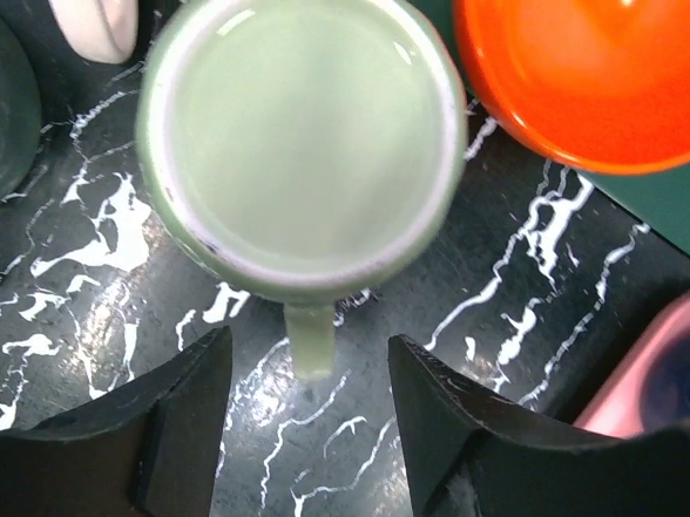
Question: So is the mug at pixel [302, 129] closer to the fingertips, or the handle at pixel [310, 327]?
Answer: the handle

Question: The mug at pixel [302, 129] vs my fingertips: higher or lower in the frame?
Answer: higher

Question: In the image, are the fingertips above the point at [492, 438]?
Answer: yes

